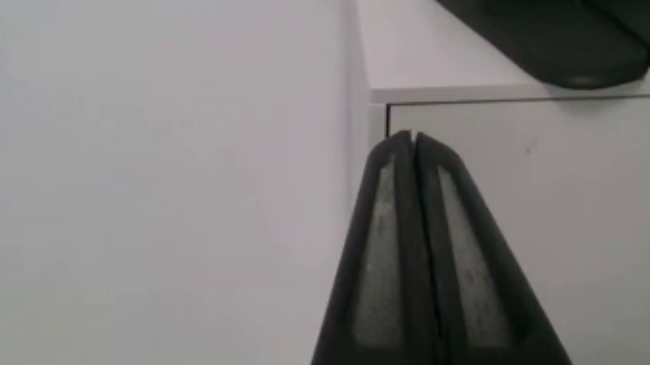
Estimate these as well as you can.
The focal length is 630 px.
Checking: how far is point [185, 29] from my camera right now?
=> Point [185, 29] sits about 0.50 m away.
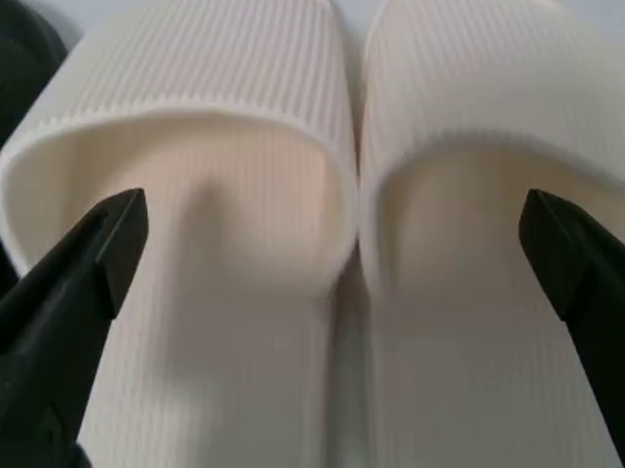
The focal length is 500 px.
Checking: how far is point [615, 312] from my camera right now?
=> Point [615, 312] sits about 0.09 m away.
